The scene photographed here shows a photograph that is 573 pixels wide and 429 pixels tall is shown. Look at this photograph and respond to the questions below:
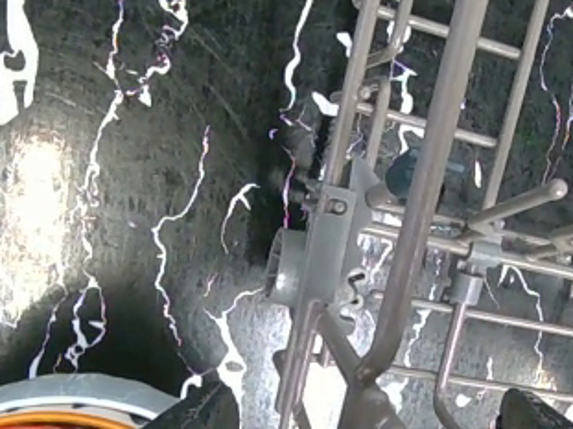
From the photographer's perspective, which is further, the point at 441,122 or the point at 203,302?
the point at 203,302

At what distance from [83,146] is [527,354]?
192 mm

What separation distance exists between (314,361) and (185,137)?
0.099 metres

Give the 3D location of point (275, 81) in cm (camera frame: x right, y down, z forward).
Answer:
(-0.3, -4.7, 26.7)

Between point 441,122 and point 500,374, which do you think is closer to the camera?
point 441,122

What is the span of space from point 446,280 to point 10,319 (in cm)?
16.4

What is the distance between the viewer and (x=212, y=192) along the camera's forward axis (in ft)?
0.887

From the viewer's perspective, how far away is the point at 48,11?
25.7 cm

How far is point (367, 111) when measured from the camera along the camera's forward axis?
0.272m

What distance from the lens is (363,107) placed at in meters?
0.271

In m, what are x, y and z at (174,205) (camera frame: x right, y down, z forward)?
(-0.040, -0.003, 0.270)

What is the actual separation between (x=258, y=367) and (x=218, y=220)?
6.0cm

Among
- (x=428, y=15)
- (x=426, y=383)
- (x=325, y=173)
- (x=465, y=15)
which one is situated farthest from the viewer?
(x=426, y=383)

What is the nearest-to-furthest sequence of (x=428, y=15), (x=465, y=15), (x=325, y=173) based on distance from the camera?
1. (x=465, y=15)
2. (x=325, y=173)
3. (x=428, y=15)

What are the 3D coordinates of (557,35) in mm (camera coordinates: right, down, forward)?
(104, -69, 275)

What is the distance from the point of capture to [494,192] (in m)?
0.279

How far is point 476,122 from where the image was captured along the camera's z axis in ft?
0.908

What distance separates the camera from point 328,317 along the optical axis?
0.181 m

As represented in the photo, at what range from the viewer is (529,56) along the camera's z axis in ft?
0.896

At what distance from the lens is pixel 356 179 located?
189mm

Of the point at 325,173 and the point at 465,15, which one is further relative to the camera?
the point at 325,173

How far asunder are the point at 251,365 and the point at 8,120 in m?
0.121

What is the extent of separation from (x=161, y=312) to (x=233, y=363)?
1.33 inches
